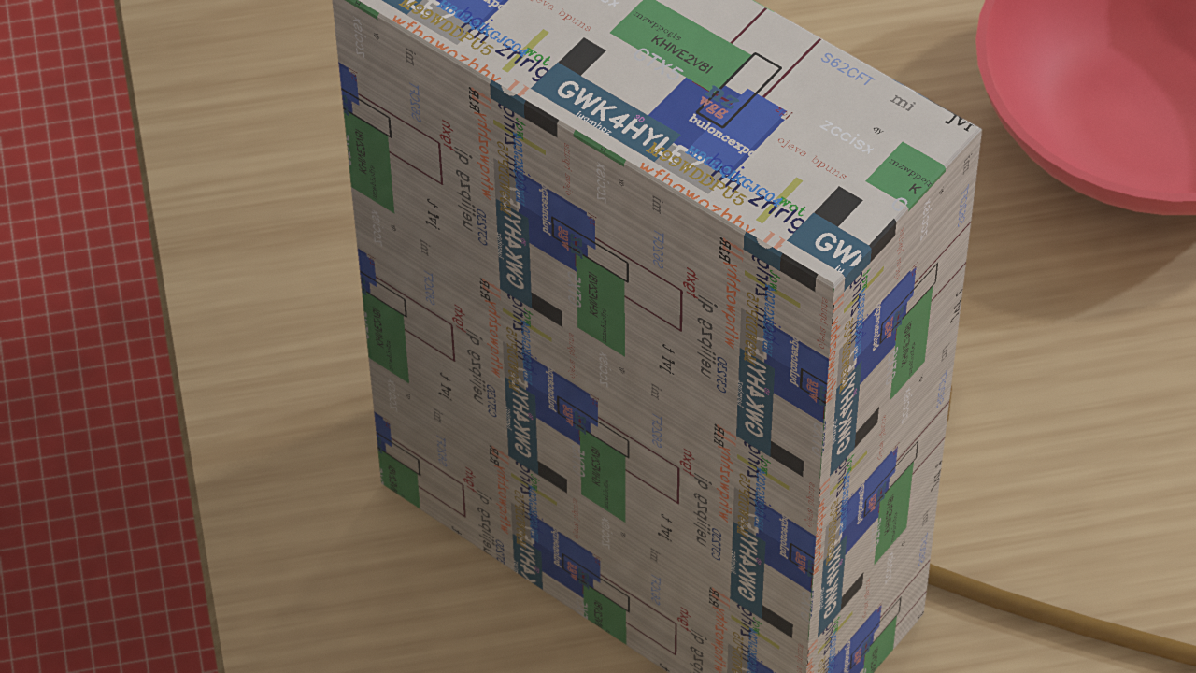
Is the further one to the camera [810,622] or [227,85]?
[227,85]

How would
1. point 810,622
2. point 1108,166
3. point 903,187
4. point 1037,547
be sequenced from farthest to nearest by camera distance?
point 1108,166
point 1037,547
point 810,622
point 903,187

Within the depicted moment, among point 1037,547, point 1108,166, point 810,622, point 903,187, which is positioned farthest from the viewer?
point 1108,166

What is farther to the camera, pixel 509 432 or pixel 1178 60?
pixel 1178 60

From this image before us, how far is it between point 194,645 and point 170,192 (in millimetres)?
723

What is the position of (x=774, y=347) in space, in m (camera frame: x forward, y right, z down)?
(0.855, 0.042, 0.003)

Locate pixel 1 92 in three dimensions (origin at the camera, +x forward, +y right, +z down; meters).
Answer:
(2.025, -0.336, -0.138)

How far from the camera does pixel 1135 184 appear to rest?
1.109m

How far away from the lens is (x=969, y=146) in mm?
847

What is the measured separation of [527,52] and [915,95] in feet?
0.307

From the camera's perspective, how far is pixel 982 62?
1.099 meters

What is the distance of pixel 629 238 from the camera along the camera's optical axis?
86.5 centimetres

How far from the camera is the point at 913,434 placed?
36.47 inches

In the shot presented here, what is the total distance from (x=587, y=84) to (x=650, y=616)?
0.639 feet

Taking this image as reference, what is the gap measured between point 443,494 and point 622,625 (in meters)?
0.065

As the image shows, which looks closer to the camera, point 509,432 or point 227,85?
point 509,432

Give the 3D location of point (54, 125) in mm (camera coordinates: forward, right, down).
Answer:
(2010, -304, -118)

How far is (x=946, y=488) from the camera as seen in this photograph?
3.437ft

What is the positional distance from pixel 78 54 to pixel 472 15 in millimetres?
1204

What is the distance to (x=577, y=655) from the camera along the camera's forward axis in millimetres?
1015

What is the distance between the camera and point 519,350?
93.9 centimetres

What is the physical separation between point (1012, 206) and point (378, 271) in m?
0.240

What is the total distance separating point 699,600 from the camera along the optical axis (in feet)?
3.176
